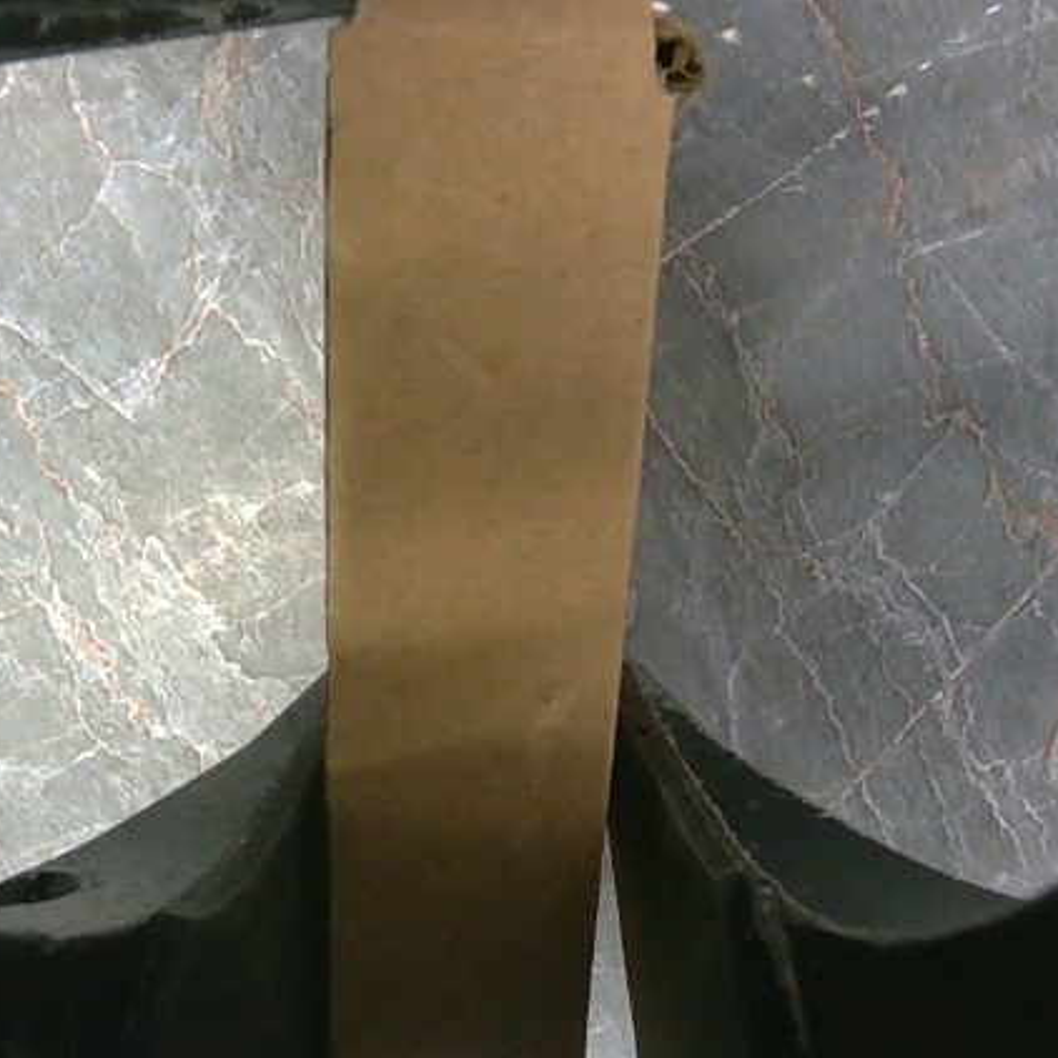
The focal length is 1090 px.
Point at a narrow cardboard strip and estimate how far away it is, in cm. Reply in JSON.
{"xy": [497, 96], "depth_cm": 7.6}
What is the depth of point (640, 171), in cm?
7.7
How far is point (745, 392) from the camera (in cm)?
16.6
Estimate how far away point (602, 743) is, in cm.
9.7
